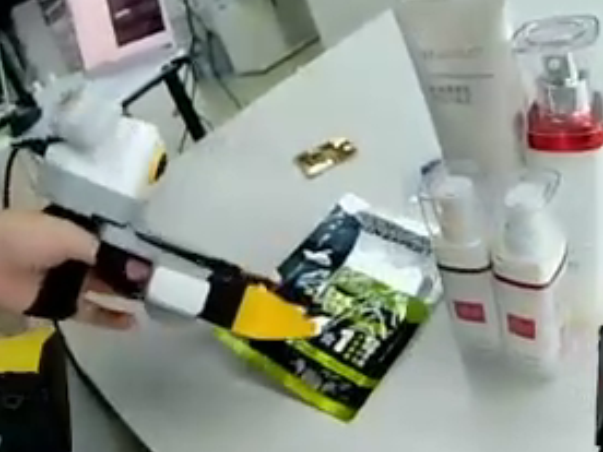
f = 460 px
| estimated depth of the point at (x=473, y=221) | 0.18 m |
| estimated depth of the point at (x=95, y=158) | 0.25 m |
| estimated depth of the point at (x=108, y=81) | 0.79 m |
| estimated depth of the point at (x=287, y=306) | 0.28 m |
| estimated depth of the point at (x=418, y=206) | 0.39 m |
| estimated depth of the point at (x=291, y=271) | 0.32 m |
